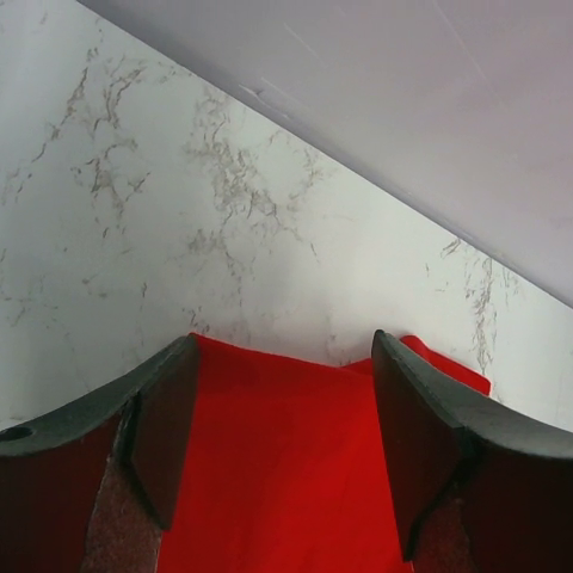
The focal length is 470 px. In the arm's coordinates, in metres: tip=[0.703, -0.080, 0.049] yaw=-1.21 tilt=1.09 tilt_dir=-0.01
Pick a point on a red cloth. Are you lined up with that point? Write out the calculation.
Red cloth: pixel (285, 492)
Where the gripper would land, going straight down: (246, 345)
Offset right in the picture ≈ 0.017 m
Offset up in the picture ≈ -0.054 m
Picture right, in the arm's axes = (cos(yaw), sin(yaw)) = (cos(-1.21), sin(-1.21)) = (0.353, -0.936)
Picture up, in the arm's axes = (-sin(yaw), cos(yaw)) = (0.936, 0.353)
Move = offset right × picture right + offset up × picture up = 0.017 × (0.353, -0.936) + (-0.054) × (0.936, 0.353) = (-0.045, -0.035) m
New position = tip + move = (0.703, -0.080) + (-0.045, -0.035) = (0.658, -0.115) m
Distance to move = √((-0.045)² + (-0.035)²) = 0.057 m
Lined up (within 0.02 m)? 0.057 ≥ 0.02, so no
